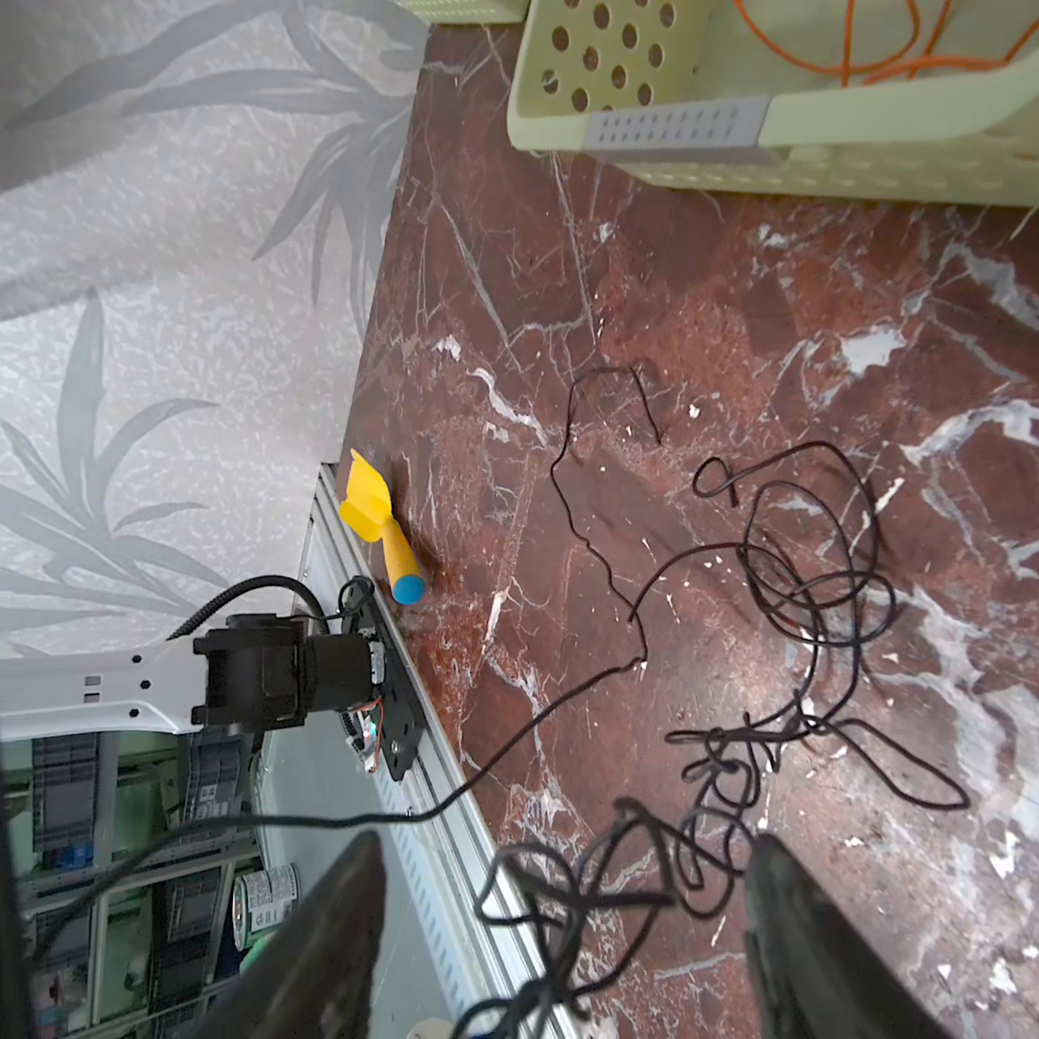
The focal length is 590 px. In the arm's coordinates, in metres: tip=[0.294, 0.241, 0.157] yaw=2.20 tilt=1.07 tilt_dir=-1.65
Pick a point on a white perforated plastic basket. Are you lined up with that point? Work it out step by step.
White perforated plastic basket: at (650, 84)
Where the gripper would land, going straight down: (936, 737)
Gap right in the picture ≈ -0.084 m
Gap up in the picture ≈ 0.262 m
Picture right, in the arm's axes = (cos(yaw), sin(yaw)) = (cos(2.20), sin(2.20)) = (-0.589, 0.808)
Picture up, in the arm's axes = (-sin(yaw), cos(yaw)) = (-0.808, -0.589)
Move = gap right · picture right + gap up · picture up = -0.084 · (-0.589, 0.808) + 0.262 · (-0.808, -0.589) = (-0.162, -0.222) m
Target = tip + move = (0.294, 0.241) + (-0.162, -0.222) = (0.132, 0.019) m
Length of the move = √((-0.162)² + (-0.222)²) = 0.275 m
Lined up (within 0.02 m)? 0.275 ≥ 0.02, so no
